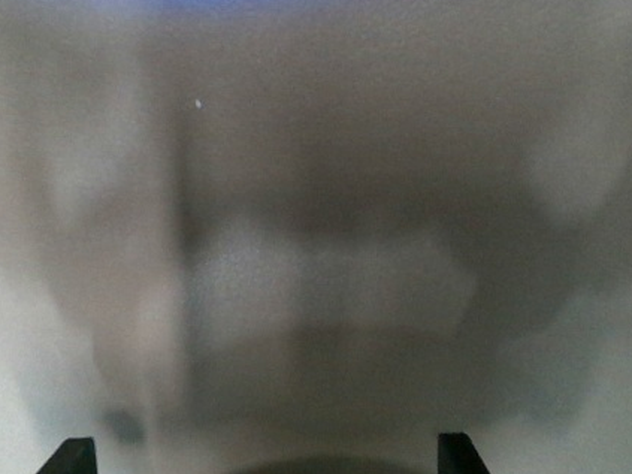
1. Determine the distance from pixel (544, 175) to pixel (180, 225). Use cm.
8.1 cm.
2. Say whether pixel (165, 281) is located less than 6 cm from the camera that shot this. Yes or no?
No.
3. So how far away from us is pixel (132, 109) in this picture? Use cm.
11.7 cm.
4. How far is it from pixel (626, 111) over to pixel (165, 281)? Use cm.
10.9 cm.
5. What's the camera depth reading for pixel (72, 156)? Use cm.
12.3 cm.
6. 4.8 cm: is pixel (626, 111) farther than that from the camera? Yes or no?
Yes.
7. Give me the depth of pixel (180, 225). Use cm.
13.2 cm.
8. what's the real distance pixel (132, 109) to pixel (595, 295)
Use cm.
11.6 cm.
